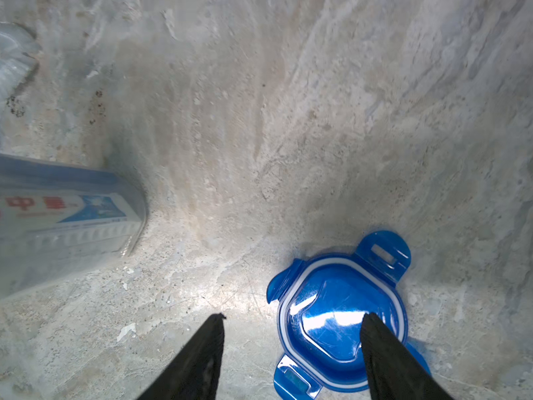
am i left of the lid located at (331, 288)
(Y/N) Y.
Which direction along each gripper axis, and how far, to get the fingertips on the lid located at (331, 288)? Right 1.1 in, down 1.1 in and forward 1.7 in.
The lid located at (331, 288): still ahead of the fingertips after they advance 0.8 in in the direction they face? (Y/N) Y.
